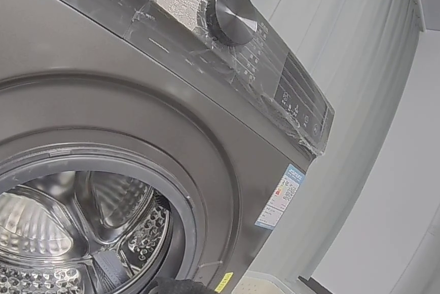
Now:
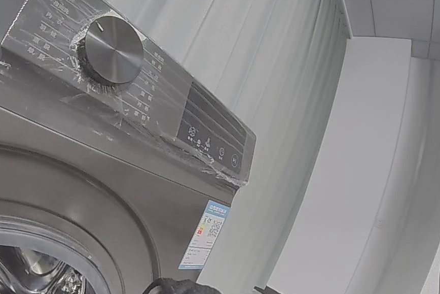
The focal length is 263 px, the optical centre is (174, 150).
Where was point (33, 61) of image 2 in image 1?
[174, 17]
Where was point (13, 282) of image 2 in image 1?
[87, 231]
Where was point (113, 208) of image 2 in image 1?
[213, 156]
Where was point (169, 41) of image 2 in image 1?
hidden
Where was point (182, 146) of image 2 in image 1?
[277, 108]
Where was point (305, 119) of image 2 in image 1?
[371, 111]
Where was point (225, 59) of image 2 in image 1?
[298, 42]
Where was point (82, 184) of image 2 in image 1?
[193, 130]
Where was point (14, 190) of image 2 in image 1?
[138, 127]
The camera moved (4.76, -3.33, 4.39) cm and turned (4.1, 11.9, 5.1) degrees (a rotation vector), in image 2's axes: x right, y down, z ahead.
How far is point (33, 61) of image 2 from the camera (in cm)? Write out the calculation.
In image 1: (174, 17)
Lens distortion: too large to triangulate
Depth by eye ≈ 17.2 cm
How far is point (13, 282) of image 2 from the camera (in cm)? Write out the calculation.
In image 1: (87, 231)
Lens distortion: too large to triangulate
Depth by eye ≈ 48.6 cm
